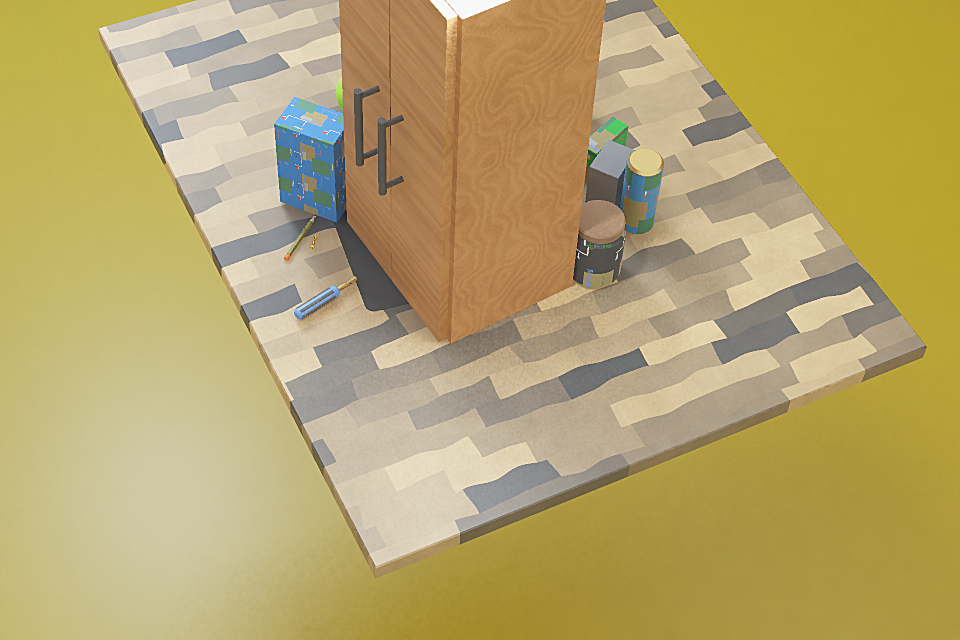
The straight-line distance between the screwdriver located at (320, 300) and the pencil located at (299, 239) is 13 centimeters.
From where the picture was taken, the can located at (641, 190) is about 254 centimeters away.
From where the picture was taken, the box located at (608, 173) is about 257 centimeters away.
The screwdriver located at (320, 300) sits 250 centimeters from the camera.
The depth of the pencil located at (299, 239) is 258 centimeters.
